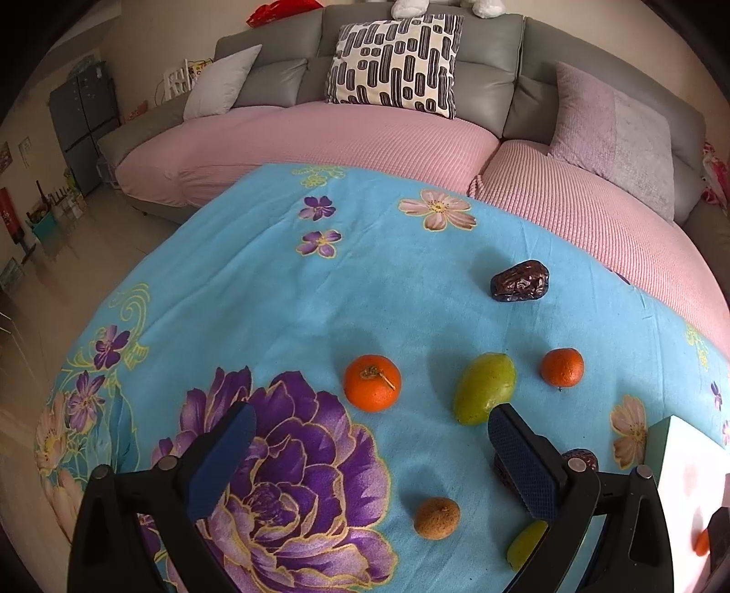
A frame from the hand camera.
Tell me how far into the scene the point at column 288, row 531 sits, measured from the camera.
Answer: The depth is 124mm.
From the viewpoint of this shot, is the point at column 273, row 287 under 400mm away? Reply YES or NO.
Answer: YES.
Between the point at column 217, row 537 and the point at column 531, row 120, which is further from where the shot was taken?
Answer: The point at column 531, row 120, I'd say.
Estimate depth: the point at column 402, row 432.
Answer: Somewhere near 164mm.
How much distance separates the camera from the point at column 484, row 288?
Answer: Its depth is about 231mm.
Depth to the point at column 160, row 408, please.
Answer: 160mm.
